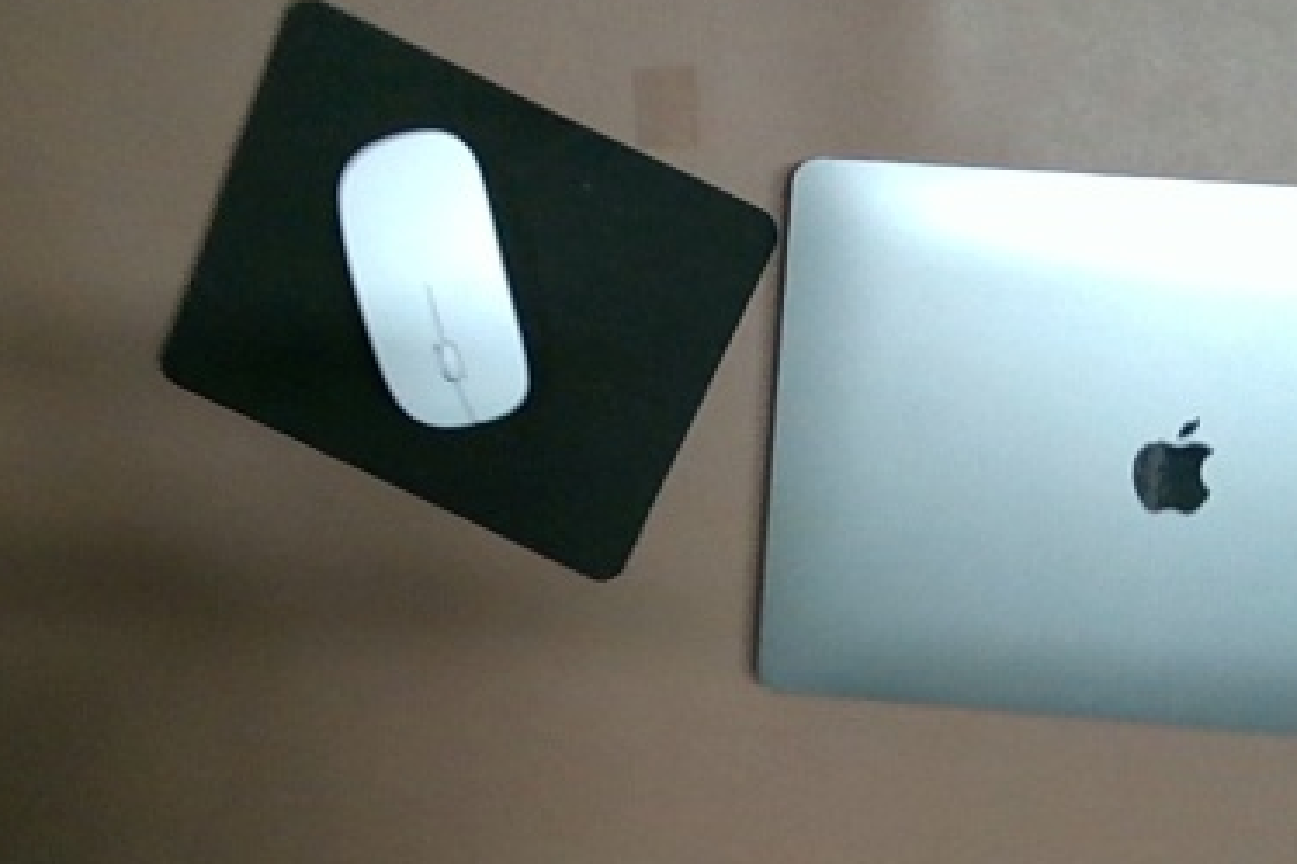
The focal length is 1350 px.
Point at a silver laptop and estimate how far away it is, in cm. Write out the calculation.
Position in the image: (1142, 449)
Endpoints: (1173, 720), (1211, 184)
Apparent size = sqrt((1211 - 1173)**2 + (720 - 184)**2) = 537 px
Real size ~ 20.8 cm
Depth = focal length * real size / apparent size = 1350 * 20.8 / 537 = 52.3 cm
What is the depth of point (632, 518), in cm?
54.1
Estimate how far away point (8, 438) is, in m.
0.556
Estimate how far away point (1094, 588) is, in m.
0.525
